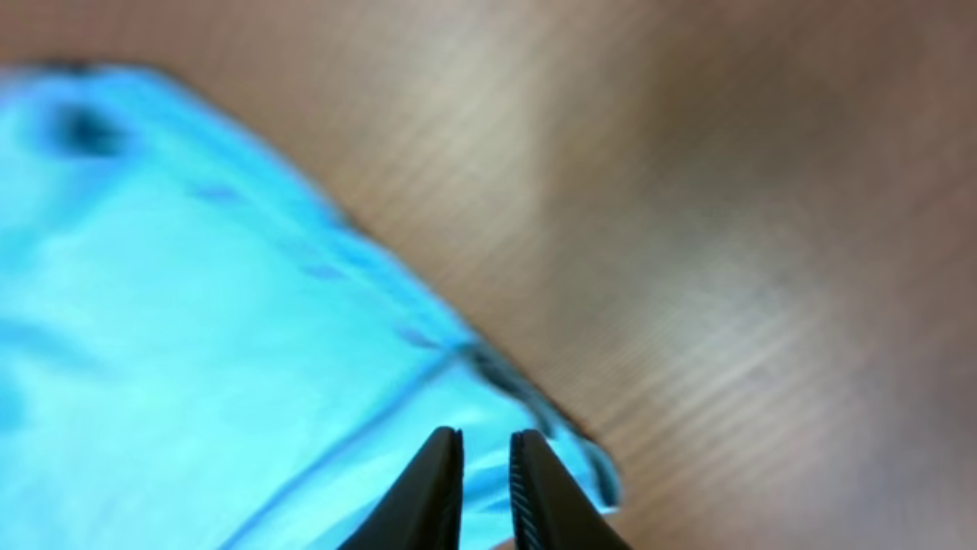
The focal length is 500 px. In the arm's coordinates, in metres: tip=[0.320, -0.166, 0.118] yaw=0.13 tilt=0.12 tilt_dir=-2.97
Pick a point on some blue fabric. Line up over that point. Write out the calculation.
Blue fabric: at (235, 358)
Going straight down, the gripper lands at: (522, 230)
Offset right in the picture ≈ -0.149 m
Offset up in the picture ≈ -0.080 m
Picture right, in the arm's axes = (cos(yaw), sin(yaw)) = (cos(0.13), sin(0.13)) = (0.992, 0.130)
Picture up, in the arm's axes = (-sin(yaw), cos(yaw)) = (-0.130, 0.992)
Move = offset right × picture right + offset up × picture up = -0.149 × (0.992, 0.130) + (-0.080) × (-0.130, 0.992) = (-0.137, -0.099) m
New position = tip + move = (0.320, -0.166) + (-0.137, -0.099) = (0.183, -0.265) m
Distance to move = √((-0.137)² + (-0.099)²) = 0.169 m
Lined up before the move (within 0.02 m)? 0.169 ≥ 0.02, so no
